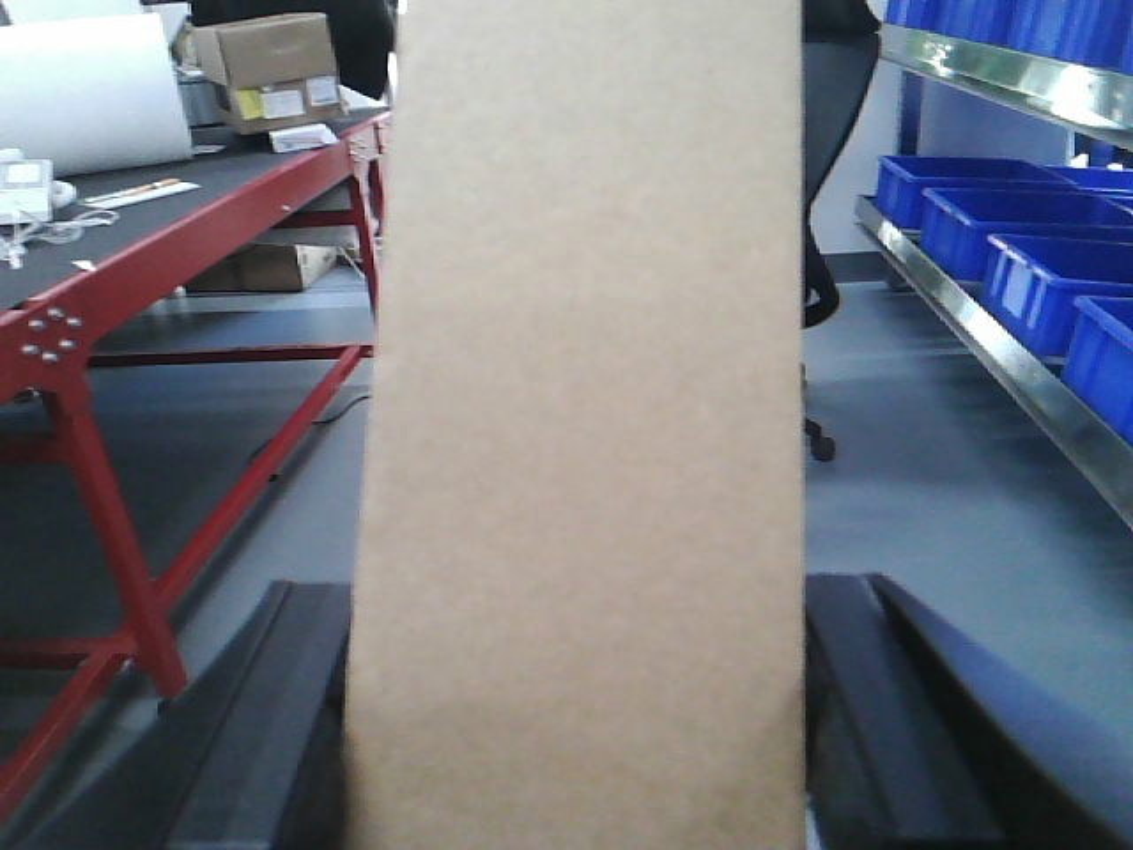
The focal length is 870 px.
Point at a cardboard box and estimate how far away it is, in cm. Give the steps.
Pixel: (585, 408)
Endpoints: (369, 425), (801, 425)
Size in pixels = 801 - 369 = 432 px
Real size ≈ 4.4 cm
Depth = focal length × real size / size in pixels = 870 × 4.4 / 432 = 8.9 cm
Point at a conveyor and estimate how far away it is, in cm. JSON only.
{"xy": [161, 220], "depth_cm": 161.6}
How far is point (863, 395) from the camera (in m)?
2.366
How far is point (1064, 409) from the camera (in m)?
1.548
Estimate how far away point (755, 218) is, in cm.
9.3
